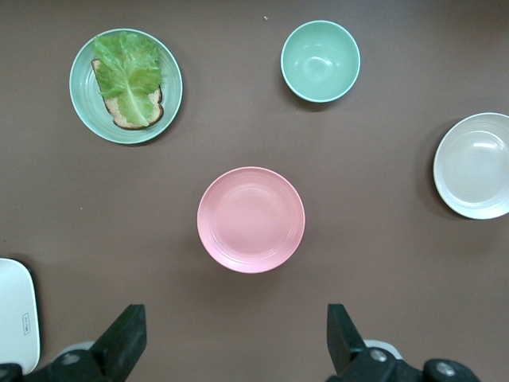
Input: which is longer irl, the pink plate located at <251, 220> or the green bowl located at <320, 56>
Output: the pink plate
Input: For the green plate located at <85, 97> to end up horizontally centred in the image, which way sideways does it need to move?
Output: right
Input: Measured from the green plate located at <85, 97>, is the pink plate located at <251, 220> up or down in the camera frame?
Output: down
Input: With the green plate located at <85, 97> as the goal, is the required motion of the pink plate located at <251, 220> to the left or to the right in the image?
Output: left
